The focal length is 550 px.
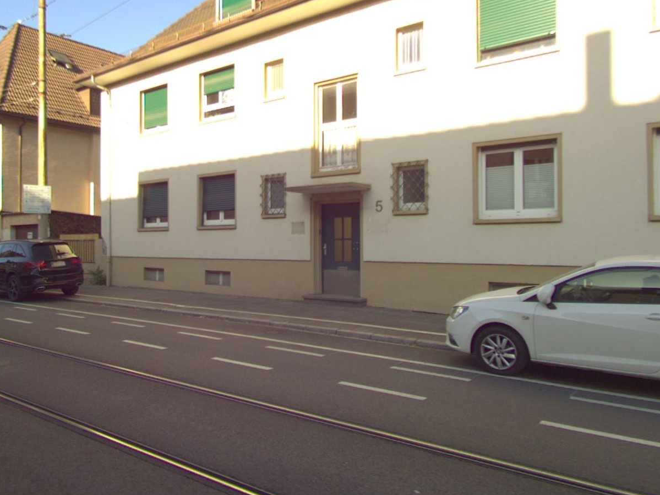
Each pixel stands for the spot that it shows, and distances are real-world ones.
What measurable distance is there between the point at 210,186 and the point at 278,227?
2782 millimetres

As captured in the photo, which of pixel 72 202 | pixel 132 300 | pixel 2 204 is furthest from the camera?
pixel 72 202

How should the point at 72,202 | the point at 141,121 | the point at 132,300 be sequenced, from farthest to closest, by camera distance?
the point at 72,202 → the point at 141,121 → the point at 132,300

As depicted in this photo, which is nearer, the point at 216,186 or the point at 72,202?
the point at 216,186

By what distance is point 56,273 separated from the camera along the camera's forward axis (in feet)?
45.7

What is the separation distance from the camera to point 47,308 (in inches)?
508

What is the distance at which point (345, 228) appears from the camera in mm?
15271

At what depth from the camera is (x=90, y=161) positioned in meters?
25.1

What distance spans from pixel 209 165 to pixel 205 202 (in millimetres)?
1034

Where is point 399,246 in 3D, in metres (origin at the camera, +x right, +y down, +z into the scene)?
(1.40, -0.02, 11.77)

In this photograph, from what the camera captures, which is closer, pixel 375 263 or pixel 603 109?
pixel 603 109

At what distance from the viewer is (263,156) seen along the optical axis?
13.7 metres

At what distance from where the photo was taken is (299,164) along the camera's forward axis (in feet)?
43.0

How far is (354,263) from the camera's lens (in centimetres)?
1271

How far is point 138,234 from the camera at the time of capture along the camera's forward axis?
53.9 ft

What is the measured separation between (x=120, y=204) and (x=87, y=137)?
10226 mm

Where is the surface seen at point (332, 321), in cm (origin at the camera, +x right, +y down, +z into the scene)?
(3, 139, 1074)

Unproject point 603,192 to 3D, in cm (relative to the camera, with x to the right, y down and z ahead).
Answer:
(443, -90, 986)

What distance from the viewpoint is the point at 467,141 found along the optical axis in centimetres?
1101

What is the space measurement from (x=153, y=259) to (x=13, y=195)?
10.5m

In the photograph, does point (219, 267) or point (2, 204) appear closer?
point (219, 267)

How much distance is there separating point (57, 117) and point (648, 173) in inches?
901

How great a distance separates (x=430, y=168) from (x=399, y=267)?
2.05 m
